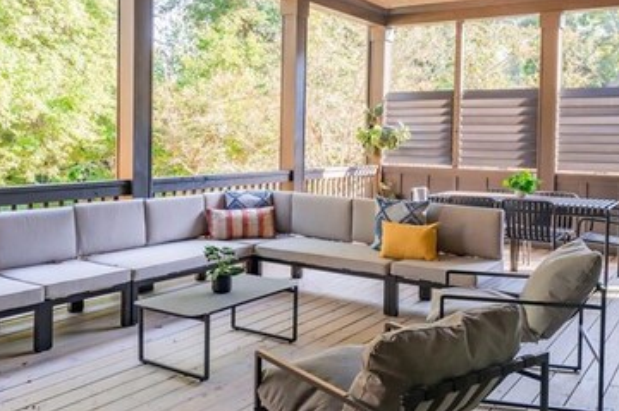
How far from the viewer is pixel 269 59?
12.1 metres

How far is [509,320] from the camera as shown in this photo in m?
2.14

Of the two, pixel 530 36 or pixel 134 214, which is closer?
pixel 134 214

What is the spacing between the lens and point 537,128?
7908 mm

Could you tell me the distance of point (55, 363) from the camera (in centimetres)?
377

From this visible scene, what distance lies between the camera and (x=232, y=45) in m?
11.5

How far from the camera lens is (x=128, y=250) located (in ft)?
16.5

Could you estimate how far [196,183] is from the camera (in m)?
6.24

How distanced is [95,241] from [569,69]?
22.3 ft

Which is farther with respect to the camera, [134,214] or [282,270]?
[282,270]

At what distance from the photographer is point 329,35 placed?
1205 centimetres

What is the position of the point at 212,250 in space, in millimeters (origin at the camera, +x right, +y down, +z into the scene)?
(-630, 283, 4032)

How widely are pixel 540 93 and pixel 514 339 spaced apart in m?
6.35

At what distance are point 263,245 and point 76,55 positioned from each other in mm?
5322

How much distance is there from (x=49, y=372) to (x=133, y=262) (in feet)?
3.65

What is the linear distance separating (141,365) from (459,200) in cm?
357

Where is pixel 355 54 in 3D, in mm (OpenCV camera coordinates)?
(928, -3083, 12281)

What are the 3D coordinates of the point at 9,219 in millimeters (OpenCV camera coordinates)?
(-2094, 89, 4331)

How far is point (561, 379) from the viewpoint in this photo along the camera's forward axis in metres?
3.59

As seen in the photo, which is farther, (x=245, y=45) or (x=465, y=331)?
(x=245, y=45)

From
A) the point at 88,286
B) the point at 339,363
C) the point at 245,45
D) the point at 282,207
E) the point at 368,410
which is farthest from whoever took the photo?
the point at 245,45

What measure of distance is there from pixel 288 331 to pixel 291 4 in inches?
169

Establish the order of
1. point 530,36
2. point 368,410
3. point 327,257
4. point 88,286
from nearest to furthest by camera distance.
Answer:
point 368,410
point 88,286
point 327,257
point 530,36
